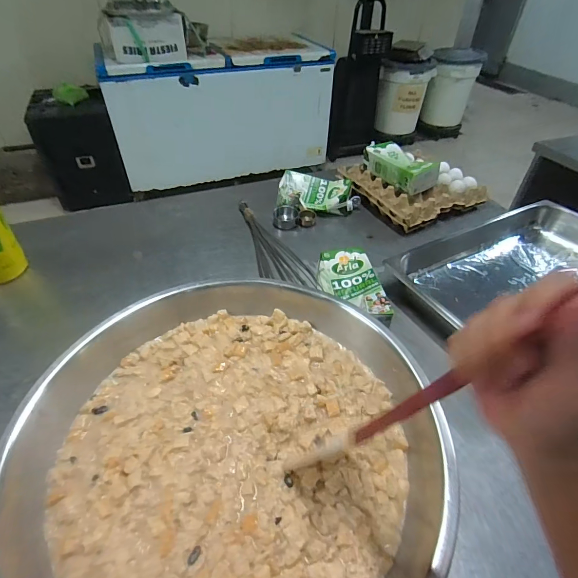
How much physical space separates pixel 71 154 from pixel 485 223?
220.2 cm

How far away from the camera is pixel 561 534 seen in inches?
9.34

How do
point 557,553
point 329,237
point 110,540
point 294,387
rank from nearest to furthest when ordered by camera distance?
point 557,553, point 110,540, point 294,387, point 329,237

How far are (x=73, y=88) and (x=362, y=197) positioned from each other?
2.05 meters

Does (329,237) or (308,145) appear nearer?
(329,237)

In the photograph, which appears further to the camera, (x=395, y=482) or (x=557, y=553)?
(x=395, y=482)

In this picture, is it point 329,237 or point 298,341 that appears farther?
point 329,237

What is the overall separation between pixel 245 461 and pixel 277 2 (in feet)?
9.27

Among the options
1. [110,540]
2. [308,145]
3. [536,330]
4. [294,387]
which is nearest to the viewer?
[536,330]

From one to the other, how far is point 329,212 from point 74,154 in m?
1.86

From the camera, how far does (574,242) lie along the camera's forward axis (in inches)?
31.46

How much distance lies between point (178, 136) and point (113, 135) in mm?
357

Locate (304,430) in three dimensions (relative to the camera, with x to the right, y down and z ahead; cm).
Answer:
(1.9, 17.2, 44.2)

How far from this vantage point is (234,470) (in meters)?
0.40

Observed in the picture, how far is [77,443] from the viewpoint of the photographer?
424 mm

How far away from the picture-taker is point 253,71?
209.6 centimetres

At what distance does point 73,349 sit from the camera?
0.46 m

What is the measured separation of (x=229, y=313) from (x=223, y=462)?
0.776ft

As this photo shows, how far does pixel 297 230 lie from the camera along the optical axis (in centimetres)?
89.4

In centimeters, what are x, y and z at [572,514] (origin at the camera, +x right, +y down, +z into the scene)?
(17.7, 14.1, 22.7)

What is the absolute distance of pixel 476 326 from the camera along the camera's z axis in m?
0.20

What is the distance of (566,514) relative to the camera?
0.751 ft

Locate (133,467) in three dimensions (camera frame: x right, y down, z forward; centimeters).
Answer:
(-17.1, 19.6, 40.0)
